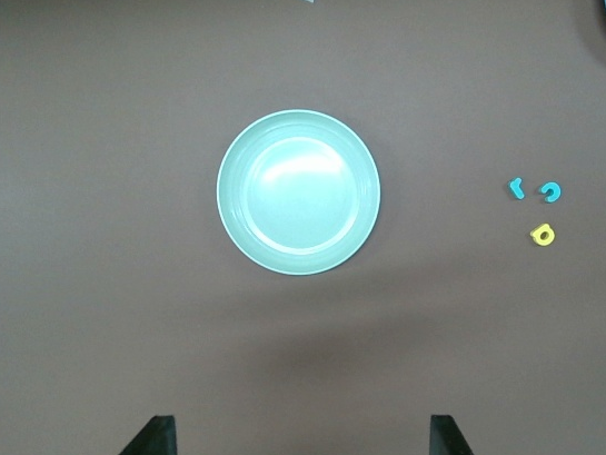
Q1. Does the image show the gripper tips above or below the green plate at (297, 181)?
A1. below

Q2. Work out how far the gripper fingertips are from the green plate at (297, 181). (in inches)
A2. 16.0

